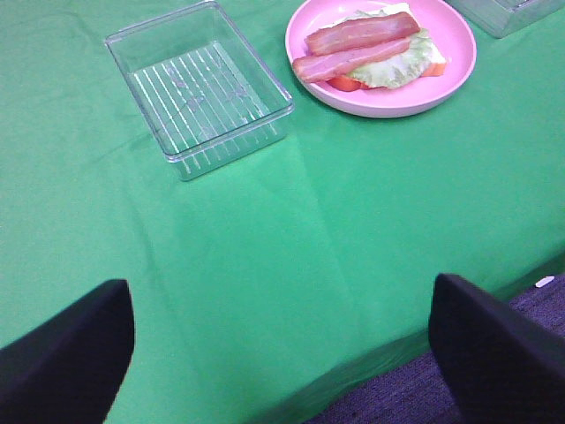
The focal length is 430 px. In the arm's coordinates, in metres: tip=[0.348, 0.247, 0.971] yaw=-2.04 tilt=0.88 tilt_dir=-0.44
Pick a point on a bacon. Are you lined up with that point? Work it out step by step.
Bacon: pixel (364, 31)
Where the gripper would land if lowered vertically: (281, 392)
Gap right in the picture ≈ 0.091 m
Gap up in the picture ≈ 0.370 m
Picture right, in the arm's axes = (cos(yaw), sin(yaw)) = (cos(-2.04), sin(-2.04)) = (-0.452, -0.892)
Picture up, in the arm's axes = (-sin(yaw), cos(yaw)) = (0.892, -0.452)
Move = gap right * picture right + gap up * picture up = 0.091 * (-0.452, -0.892) + 0.370 * (0.892, -0.452) = (0.289, -0.248) m
Target = tip + move = (0.348, 0.247) + (0.289, -0.248) = (0.637, -0.001) m
Distance to move = sqrt(0.289^2 + (-0.248)^2) = 0.381 m
Lined up (within 0.02 m)? 0.381 >= 0.02, so no
